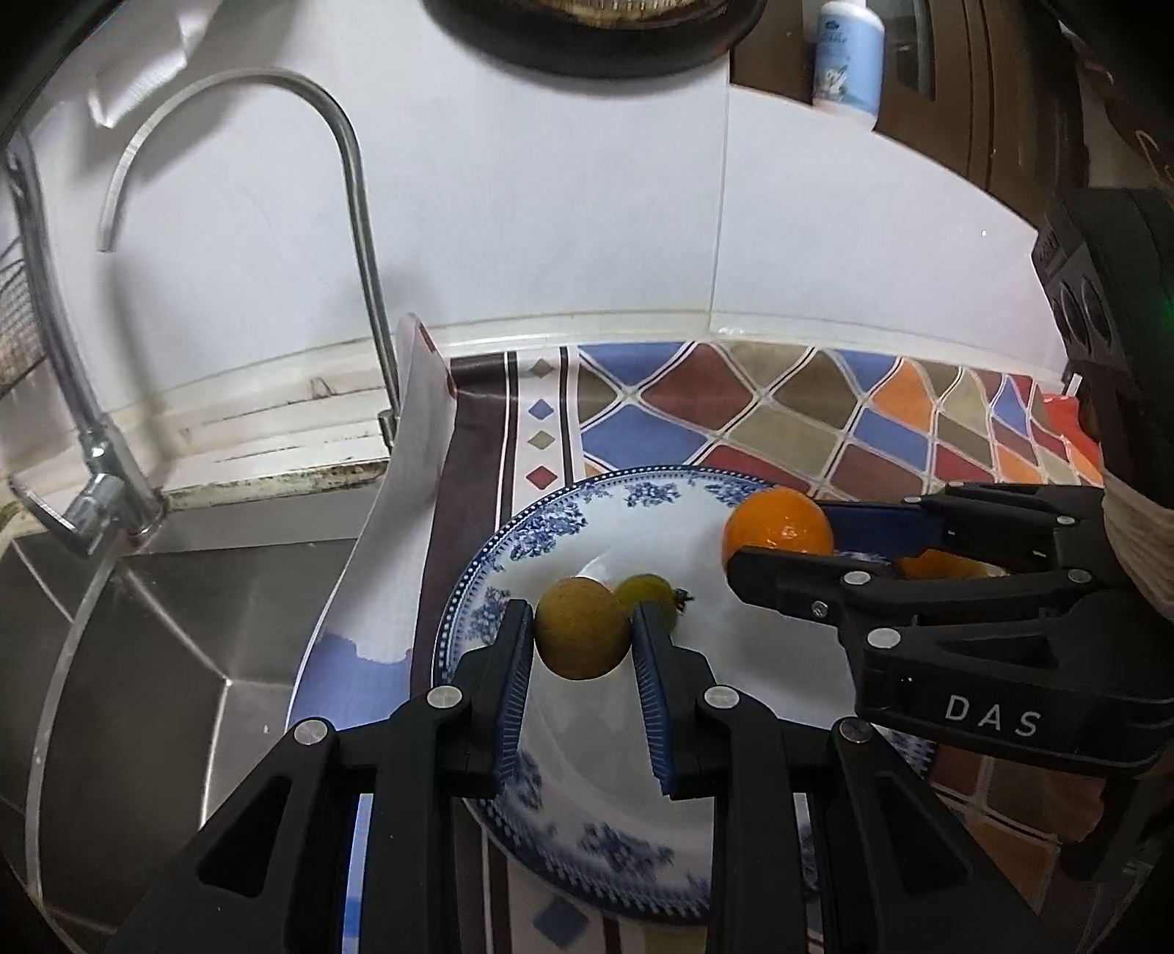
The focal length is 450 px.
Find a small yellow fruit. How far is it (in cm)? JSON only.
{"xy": [642, 588], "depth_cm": 17.2}
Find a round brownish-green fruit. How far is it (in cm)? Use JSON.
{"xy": [580, 621], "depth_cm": 11.6}
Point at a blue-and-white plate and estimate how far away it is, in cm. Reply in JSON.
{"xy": [585, 813], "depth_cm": 12.3}
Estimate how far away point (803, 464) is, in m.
0.277
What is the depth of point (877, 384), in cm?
33.9
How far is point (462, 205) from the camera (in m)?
0.247
